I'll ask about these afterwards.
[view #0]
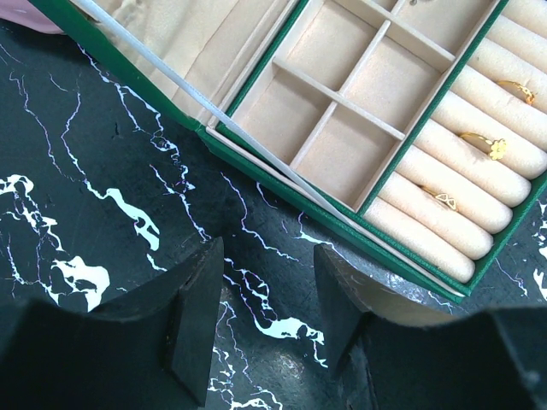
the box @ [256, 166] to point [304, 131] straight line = 35 mm
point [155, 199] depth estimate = 228 mm
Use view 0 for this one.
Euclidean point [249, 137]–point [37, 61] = 178 mm
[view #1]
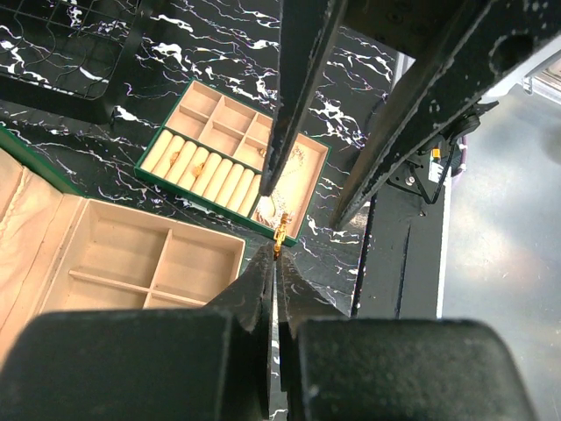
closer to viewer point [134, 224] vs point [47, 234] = point [47, 234]
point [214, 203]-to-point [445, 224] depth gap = 118 mm
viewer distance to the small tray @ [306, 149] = 497 mm
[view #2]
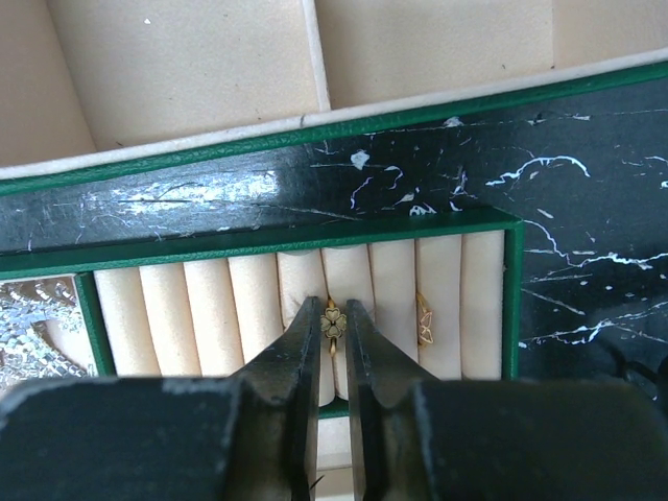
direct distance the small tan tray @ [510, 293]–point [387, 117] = 88 mm
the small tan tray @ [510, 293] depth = 145 mm
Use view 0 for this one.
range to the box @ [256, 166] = 177 mm
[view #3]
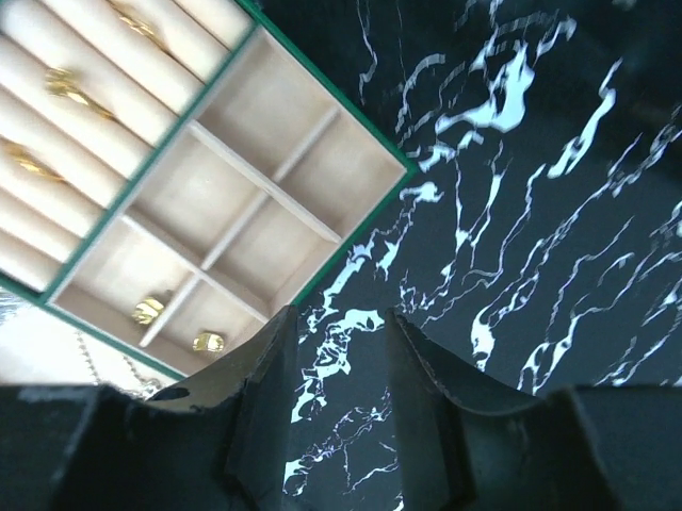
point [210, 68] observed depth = 161 mm
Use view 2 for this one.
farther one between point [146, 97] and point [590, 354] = point [590, 354]
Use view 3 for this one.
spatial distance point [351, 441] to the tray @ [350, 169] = 172 mm
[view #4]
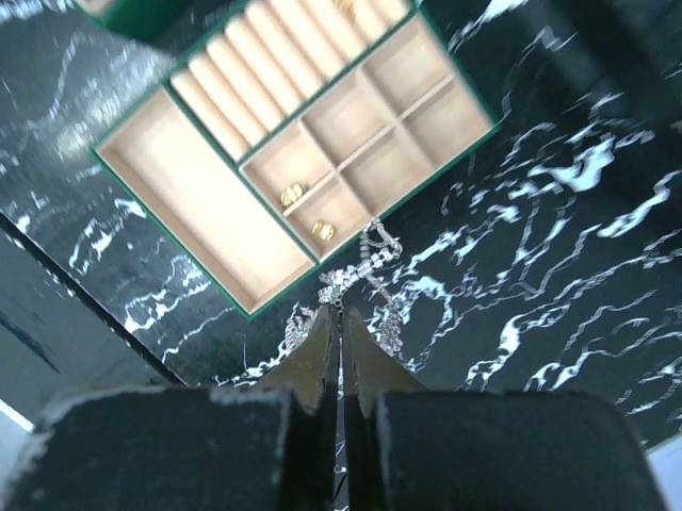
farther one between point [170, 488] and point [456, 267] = point [456, 267]
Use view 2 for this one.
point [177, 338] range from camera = 143 mm
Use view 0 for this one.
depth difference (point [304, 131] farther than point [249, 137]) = 34 mm
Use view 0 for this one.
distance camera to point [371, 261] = 234 mm
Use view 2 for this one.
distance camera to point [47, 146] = 113 mm
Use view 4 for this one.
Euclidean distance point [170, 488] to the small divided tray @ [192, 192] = 286 mm
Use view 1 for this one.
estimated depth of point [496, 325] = 500 mm
